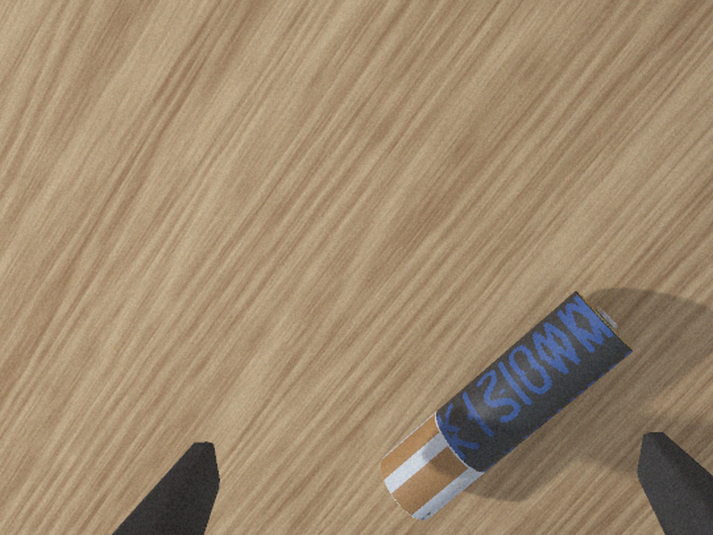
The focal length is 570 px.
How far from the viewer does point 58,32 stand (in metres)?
0.134

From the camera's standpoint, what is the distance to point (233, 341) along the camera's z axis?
0.496 ft

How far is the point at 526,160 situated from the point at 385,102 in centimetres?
3.5

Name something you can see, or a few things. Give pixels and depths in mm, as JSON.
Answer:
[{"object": "battery", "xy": [504, 406], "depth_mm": 129}]

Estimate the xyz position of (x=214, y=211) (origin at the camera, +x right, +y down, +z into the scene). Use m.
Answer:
(-0.035, -0.014, 0.142)

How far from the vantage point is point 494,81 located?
0.126 meters

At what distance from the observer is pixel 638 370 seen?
5.57 inches

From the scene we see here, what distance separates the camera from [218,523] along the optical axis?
16.7 centimetres

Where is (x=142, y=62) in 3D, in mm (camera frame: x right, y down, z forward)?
(-49, -47, 134)

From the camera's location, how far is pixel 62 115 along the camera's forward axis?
0.459ft

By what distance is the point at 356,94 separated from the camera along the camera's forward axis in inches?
5.14

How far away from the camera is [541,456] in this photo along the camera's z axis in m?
0.151
